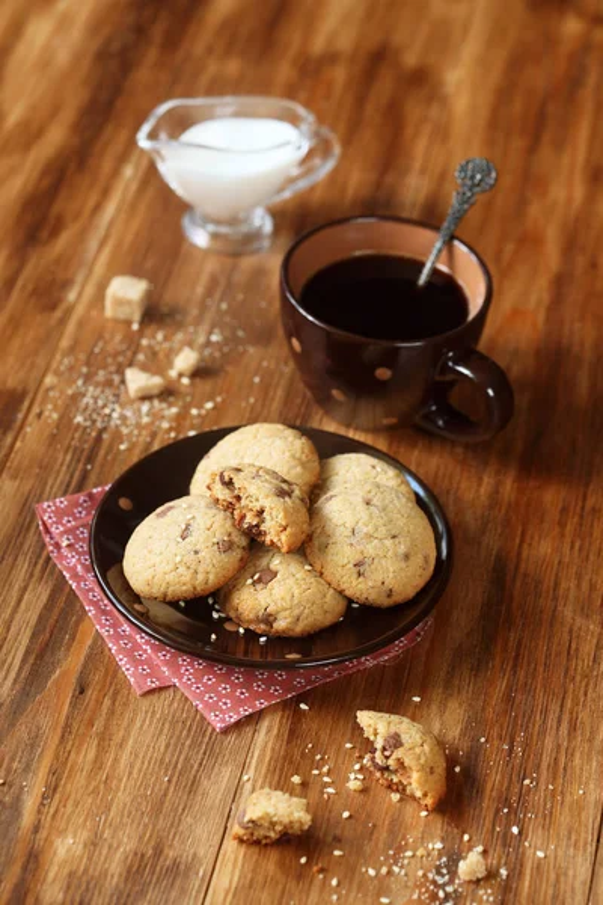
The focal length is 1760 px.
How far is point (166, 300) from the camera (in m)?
1.01
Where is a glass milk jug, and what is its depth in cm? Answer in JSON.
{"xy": [235, 163], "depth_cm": 100.6}
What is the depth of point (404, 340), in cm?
91.0
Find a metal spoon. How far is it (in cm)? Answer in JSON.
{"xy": [460, 204], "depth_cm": 93.2}
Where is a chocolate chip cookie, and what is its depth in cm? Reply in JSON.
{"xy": [371, 545], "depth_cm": 79.8}
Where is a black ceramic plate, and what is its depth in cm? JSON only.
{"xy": [199, 611], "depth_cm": 80.9}
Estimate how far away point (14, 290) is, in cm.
101.4
